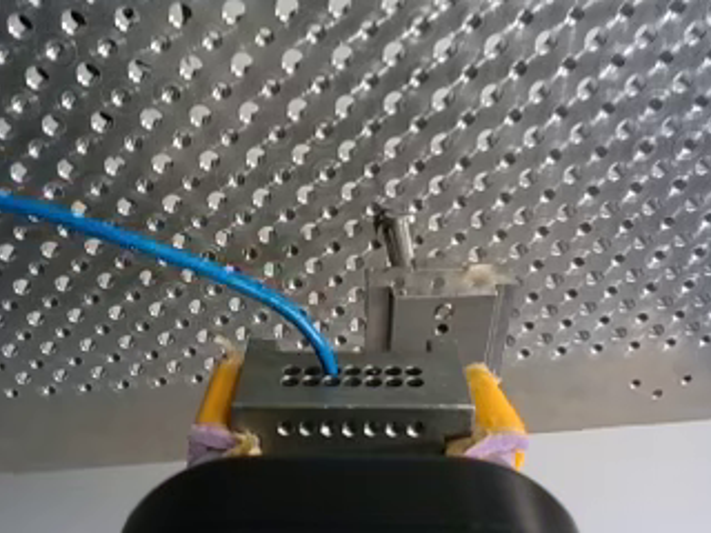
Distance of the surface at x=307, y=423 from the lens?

Approximately 4.6 inches

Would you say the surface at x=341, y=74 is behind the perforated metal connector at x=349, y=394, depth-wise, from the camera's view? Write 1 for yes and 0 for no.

1

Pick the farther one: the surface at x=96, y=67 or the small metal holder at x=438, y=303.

The surface at x=96, y=67

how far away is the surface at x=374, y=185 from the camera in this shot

Approximately 11.9 inches

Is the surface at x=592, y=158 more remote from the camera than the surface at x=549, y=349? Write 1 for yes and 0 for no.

0

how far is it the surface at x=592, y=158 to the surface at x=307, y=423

Approximately 9.0 inches

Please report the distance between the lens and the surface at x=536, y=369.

Approximately 14.8 inches

